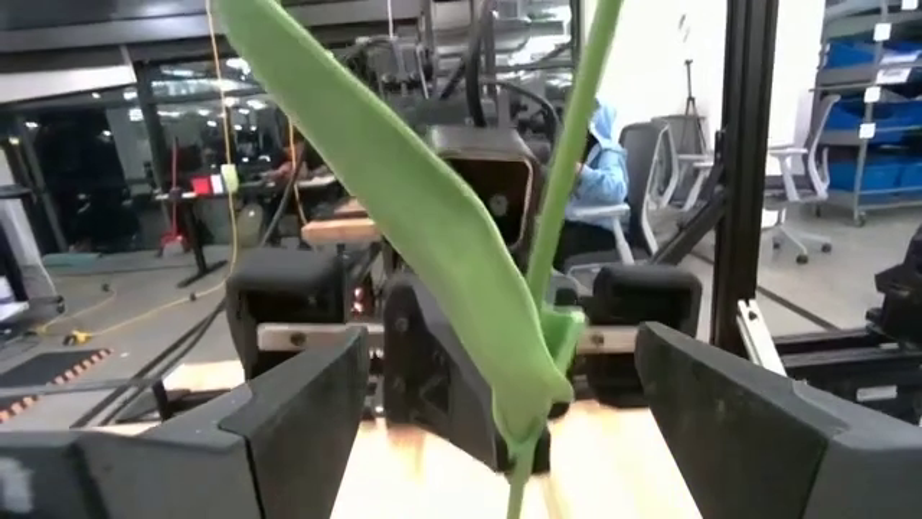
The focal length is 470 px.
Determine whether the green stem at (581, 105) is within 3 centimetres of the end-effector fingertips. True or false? false
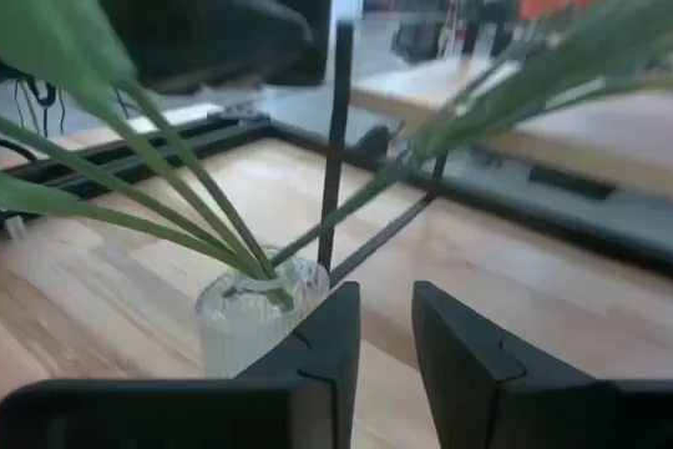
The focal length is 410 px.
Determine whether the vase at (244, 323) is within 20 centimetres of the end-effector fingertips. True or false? true
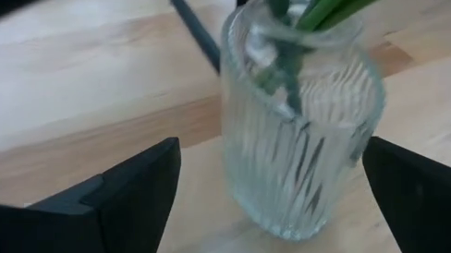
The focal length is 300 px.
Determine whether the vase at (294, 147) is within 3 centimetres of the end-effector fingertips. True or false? true
